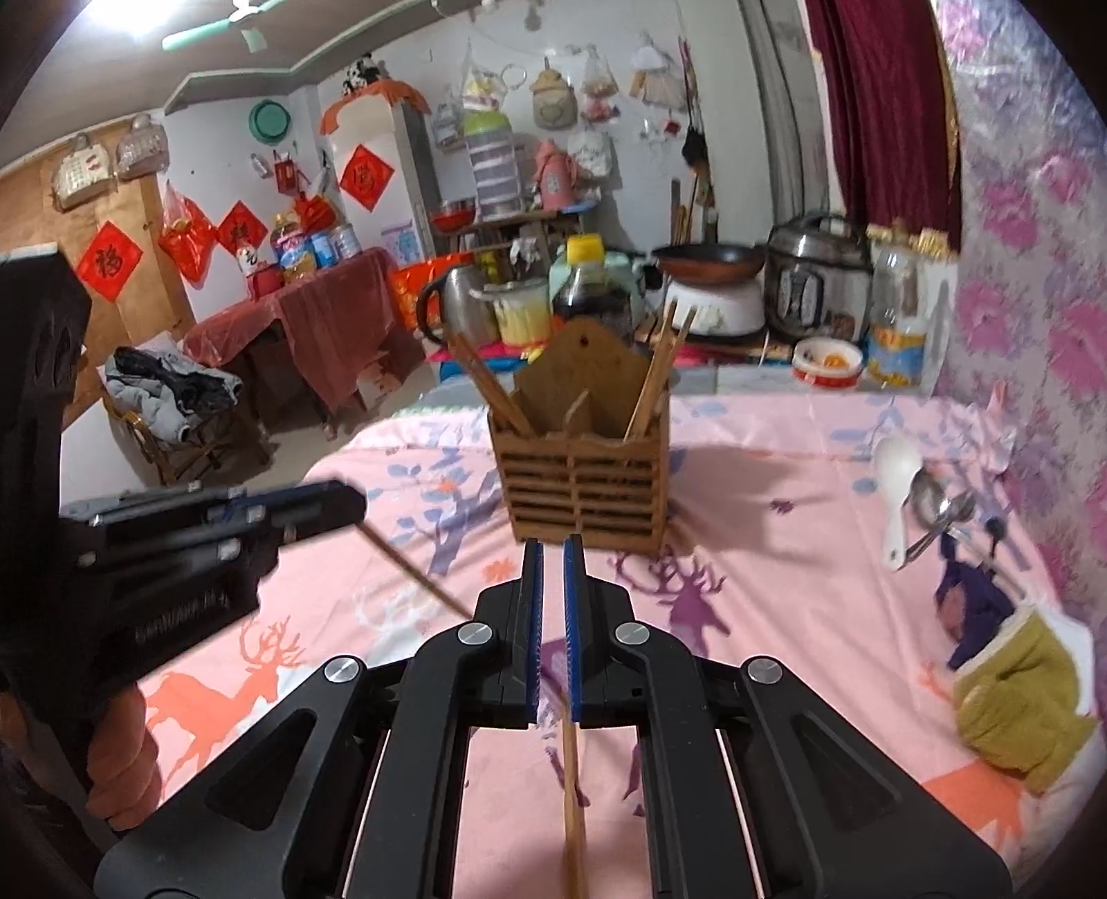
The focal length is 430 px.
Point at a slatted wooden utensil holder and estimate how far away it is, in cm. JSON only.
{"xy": [597, 488], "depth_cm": 35.3}
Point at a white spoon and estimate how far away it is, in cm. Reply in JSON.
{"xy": [897, 460], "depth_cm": 36.7}
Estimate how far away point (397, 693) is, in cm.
6.7
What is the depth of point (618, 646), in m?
0.076
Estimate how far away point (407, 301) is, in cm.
202.9
